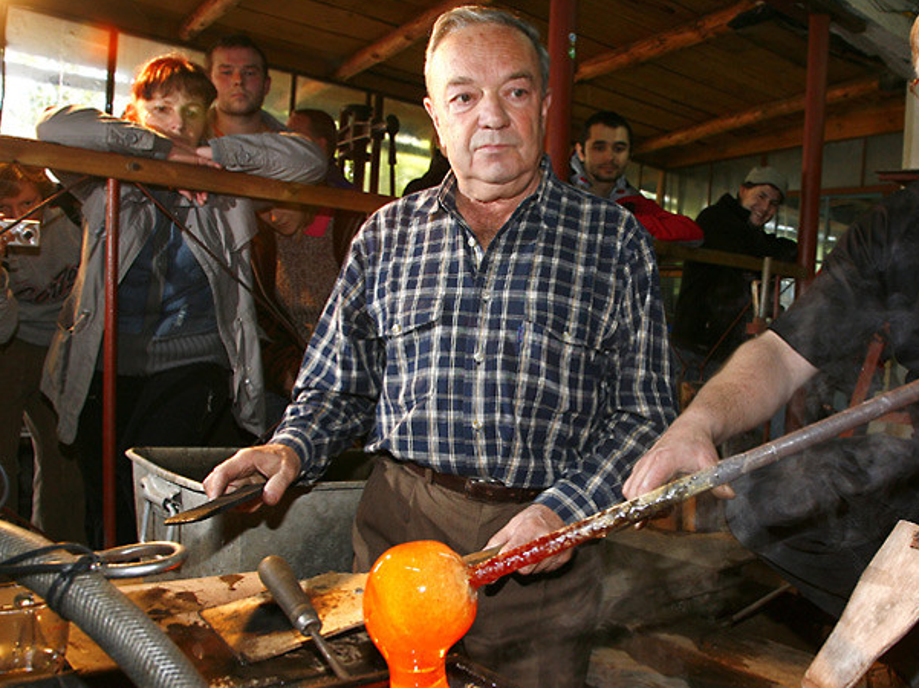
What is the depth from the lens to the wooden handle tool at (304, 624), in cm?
163.3
